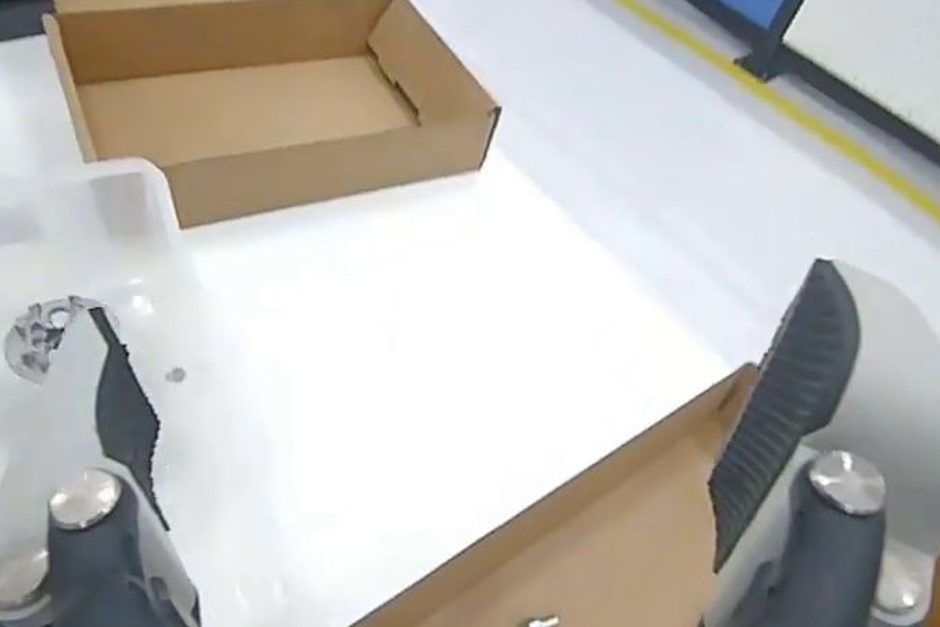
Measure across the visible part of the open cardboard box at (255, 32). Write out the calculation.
Physical size ≈ 32.1 cm
Edge pixels: (59, 71), (410, 2)
Apparent size = √((410 - 59)² + (71 - 2)²) = 358 px
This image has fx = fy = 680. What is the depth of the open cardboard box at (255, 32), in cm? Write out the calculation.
Depth = focal length · physical size / apparent size = 680 · 32.1 / 358 = 61.0 cm
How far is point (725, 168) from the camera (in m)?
1.552
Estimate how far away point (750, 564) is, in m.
0.077
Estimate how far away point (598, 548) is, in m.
0.379
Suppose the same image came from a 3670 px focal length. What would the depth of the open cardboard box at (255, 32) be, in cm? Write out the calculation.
Depth = focal length · physical size / apparent size = 3670 · 32.1 / 358 = 329.1 cm
